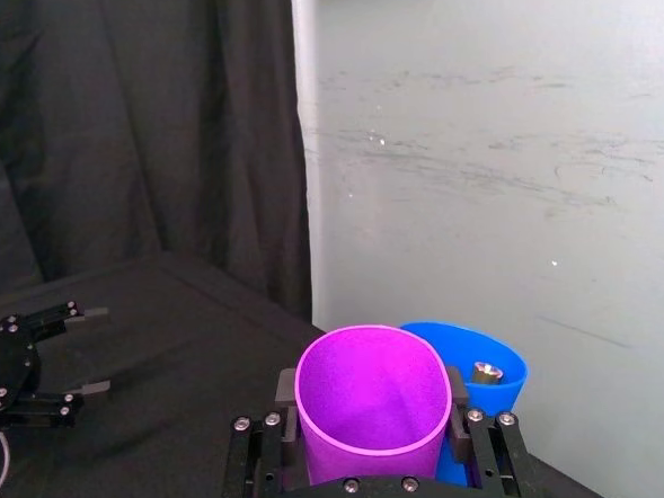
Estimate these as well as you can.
Estimate how far point (x=306, y=88) lies from point (x=230, y=352) in the physical scene. Use cm.
Roughly 56.0 centimeters in a straight line.
Is point (x=361, y=178) at less than 200 centimeters from the camera?
yep
Estimate depth: point (x=617, y=232). Use cm.
I'd estimate 54.1 centimeters.
